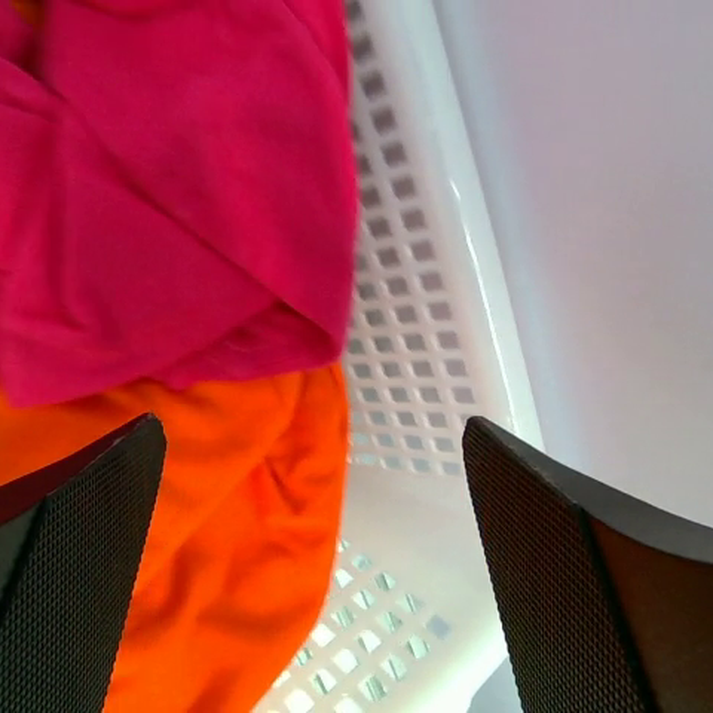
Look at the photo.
How much space is there between your fingertips and the white plastic lattice basket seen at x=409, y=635? In centimeters, please. A rough figure will do. Just the number.
10

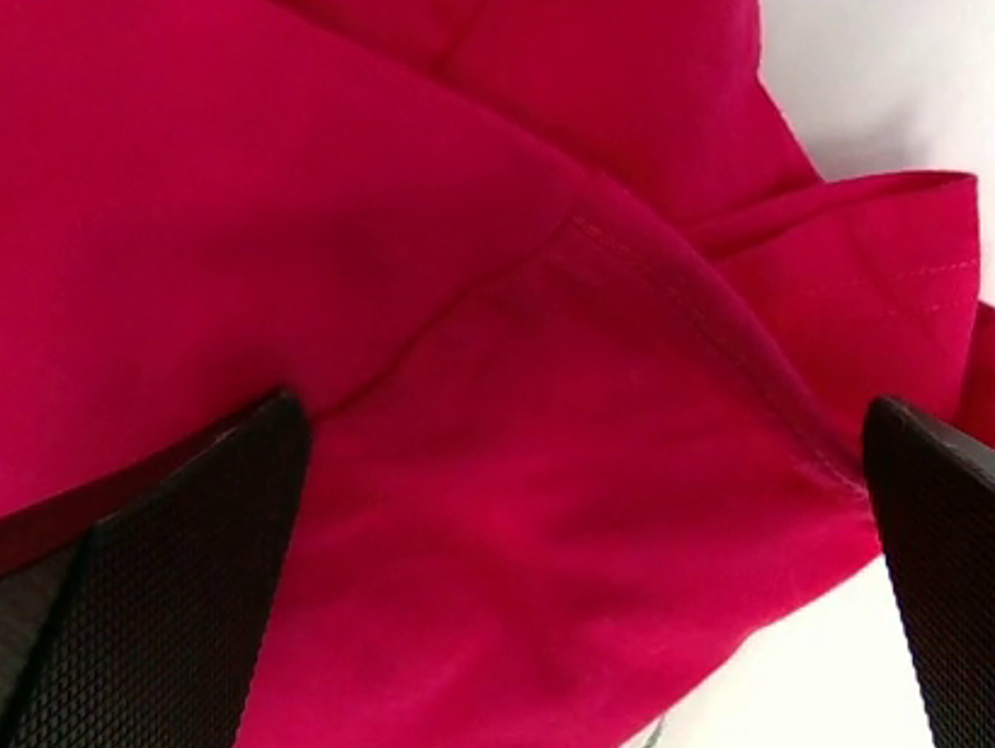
How much space is there between your fingertips and the crimson cloth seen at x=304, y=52? In centimeters, please. A rough figure will do. Just the number.
7

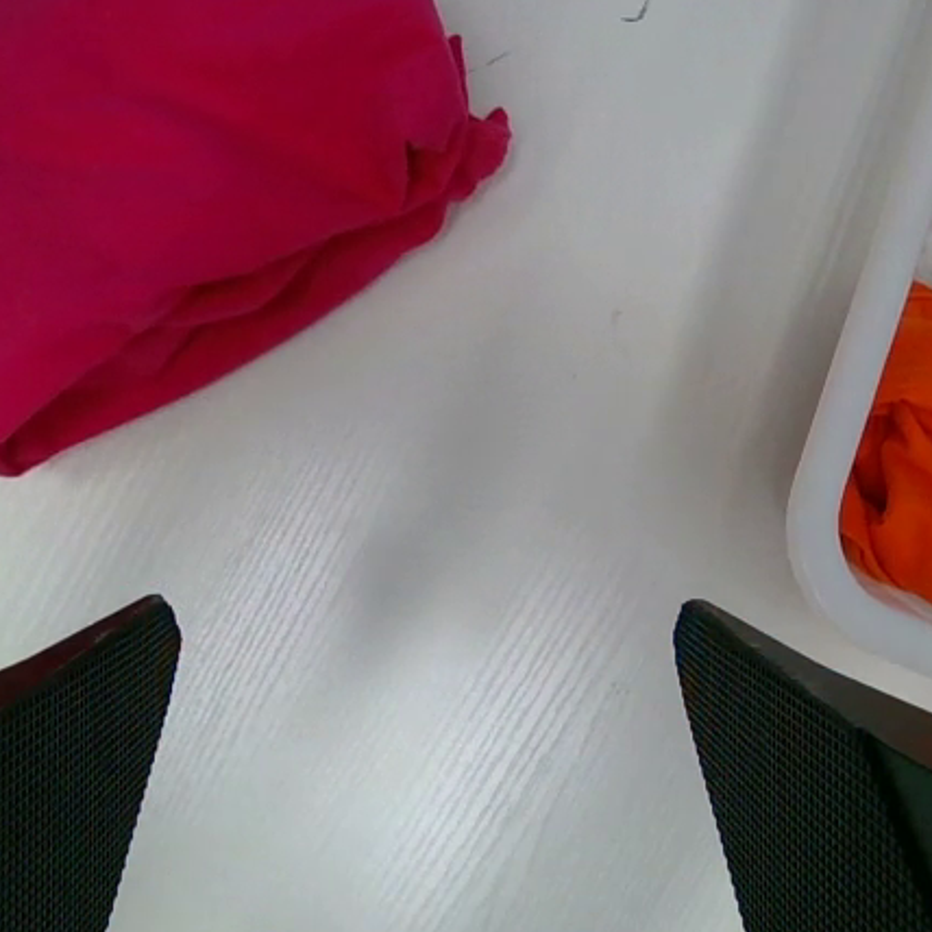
How much space is there between your fingertips and the cloth seen at x=88, y=197? In centimeters, please. A rough figure will do. Just the number.
22

